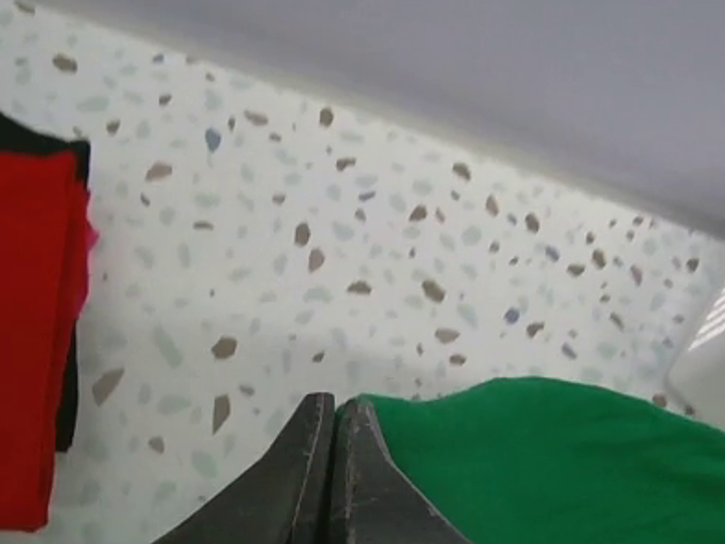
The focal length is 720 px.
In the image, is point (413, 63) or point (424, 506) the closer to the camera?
point (424, 506)

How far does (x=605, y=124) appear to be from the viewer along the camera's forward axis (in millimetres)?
659

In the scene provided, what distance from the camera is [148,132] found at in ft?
1.819

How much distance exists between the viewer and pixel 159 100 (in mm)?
571

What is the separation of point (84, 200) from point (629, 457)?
0.327 m

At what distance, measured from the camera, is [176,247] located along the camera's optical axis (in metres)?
0.519

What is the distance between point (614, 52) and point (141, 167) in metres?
0.388

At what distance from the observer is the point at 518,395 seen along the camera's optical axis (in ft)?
1.062

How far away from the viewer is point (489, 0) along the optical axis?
1.849 ft

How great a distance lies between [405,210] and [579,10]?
20.6 cm

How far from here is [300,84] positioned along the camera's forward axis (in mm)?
626

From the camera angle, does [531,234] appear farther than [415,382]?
Yes

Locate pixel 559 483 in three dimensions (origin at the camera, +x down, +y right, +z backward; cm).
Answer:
(9.8, 9.1, -32.9)

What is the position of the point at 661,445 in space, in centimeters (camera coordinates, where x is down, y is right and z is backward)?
(8.2, 14.2, -33.6)

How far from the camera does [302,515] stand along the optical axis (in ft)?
0.282

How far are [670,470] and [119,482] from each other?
31.4cm

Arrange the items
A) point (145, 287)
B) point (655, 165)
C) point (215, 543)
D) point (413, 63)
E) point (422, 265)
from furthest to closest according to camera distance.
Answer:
point (655, 165) → point (413, 63) → point (422, 265) → point (145, 287) → point (215, 543)

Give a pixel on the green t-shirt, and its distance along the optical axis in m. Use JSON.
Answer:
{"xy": [642, 493], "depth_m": 0.338}
